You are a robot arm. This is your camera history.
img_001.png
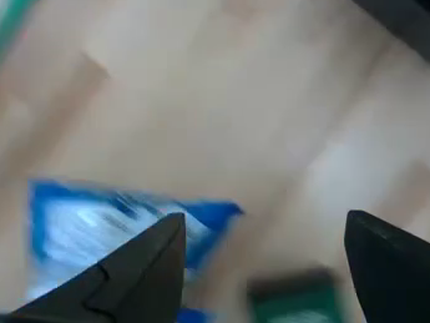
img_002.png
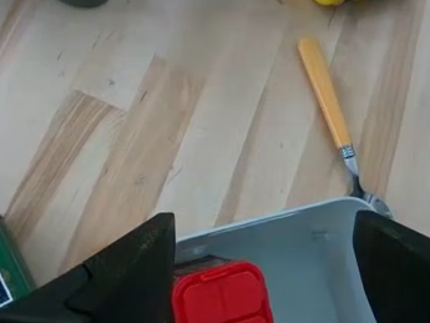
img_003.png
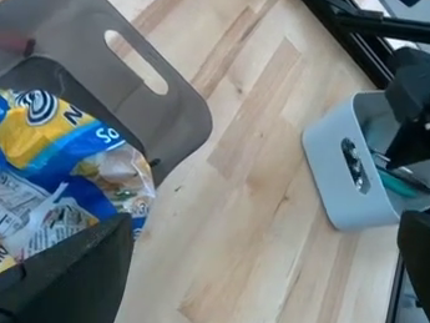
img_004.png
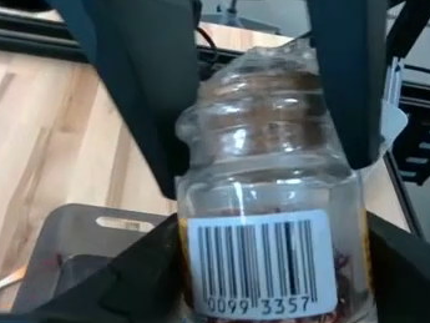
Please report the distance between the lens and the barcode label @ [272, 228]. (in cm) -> 7.2
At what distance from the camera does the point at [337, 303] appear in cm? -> 7.2
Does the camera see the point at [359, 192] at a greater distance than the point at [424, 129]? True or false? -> false
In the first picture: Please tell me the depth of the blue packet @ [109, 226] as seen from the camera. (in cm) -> 23.4
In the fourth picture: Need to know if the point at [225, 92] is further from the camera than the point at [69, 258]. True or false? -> false
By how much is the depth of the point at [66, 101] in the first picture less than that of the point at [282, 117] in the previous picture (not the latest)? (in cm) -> 16.8
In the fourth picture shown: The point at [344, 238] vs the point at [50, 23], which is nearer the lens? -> point at [344, 238]
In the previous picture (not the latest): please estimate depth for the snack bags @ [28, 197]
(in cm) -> 18.5
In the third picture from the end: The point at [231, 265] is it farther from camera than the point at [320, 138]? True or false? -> false
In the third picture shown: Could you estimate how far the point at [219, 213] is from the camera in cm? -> 36.0
